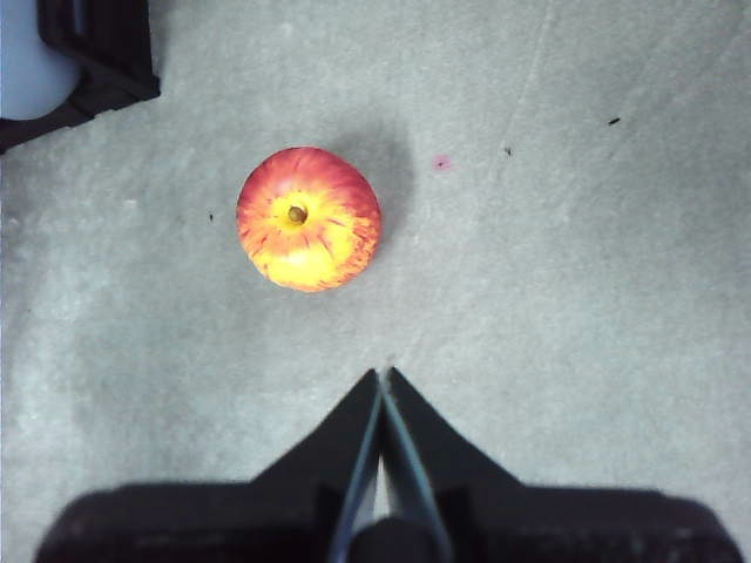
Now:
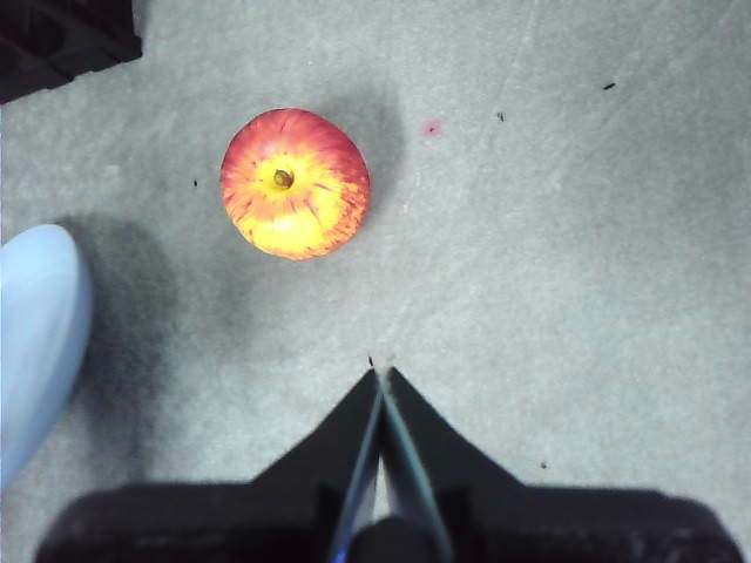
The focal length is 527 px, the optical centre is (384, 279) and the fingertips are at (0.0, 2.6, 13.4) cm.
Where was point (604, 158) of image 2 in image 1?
[611, 191]
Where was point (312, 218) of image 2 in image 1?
[325, 252]
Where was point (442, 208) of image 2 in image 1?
[452, 240]
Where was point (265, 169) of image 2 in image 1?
[280, 206]
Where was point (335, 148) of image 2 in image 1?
[347, 185]
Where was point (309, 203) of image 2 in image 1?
[322, 237]
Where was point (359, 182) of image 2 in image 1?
[371, 216]
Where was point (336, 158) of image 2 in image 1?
[348, 195]
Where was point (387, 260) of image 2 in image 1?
[399, 292]
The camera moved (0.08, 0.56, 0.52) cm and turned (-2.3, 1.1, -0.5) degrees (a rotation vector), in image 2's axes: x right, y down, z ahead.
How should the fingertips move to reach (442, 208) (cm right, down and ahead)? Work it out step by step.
Match in image 1: (452, 240)
Lens distortion: small
Corrected for the turn = (452, 240) rotated by (2.3, -1.1, 0.5) degrees = (442, 219)
Disparity in y = 219 − 208 = 11 px
Pixels from centre = 219 − 279 = -60 px
Depth = (focal length × move down − pixels from centre × move ahead) ÷ disparity = (527 × 0.56 − (-60) × 0.52) ÷ 11 = (295.12 − (-31.2)) ÷ 11 = 326.32 ÷ 11 = 29.7 cm
Right of the camera = (x − centre x) × depth ÷ focal length = (442 − 384) × 29.7 ÷ 527 = 3.3 cm
Down from the camera = (y − centre y) × depth ÷ focal length = (208 − 279) × 29.7 ÷ 527 = -4.0 cm
Offset = (right, down, depth) − fingertips = (3.3, -4.0, 29.7) − (0.0, 2.6, 13.4) = (3.3, -6.6, 16.3) cm
Would closing now pinch that exact spot? no
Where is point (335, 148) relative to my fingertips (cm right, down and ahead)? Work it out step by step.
Match in image 1: (347, 185)
Lens distortion: small
Corrected for the turn = (347, 185) rotated by (2.3, -1.1, 0.5) degrees = (337, 162)
Disparity in y = 162 − 148 = 14 px
Pixels from centre = 162 − 279 = -117 px
Depth = (focal length × move down − pixels from centre × move ahead) ÷ disparity = (527 × 0.56 − (-117) × 0.52) ÷ 14 = (295.12 − (-60.84)) ÷ 14 = 355.96 ÷ 14 = 25.4 cm
Right of the camera = (x − centre x) × depth ÷ focal length = (335 − 384) × 25.4 ÷ 527 = -2.4 cm
Down from the camera = (y − centre y) × depth ÷ focal length = (148 − 279) × 25.4 ÷ 527 = -6.3 cm
Offset = (right, down, depth) − fingertips = (-2.4, -6.3, 25.4) − (0.0, 2.6, 13.4) = (-2.4, -8.9, 12.0) cm
Would closing now pinch that exact spot? no
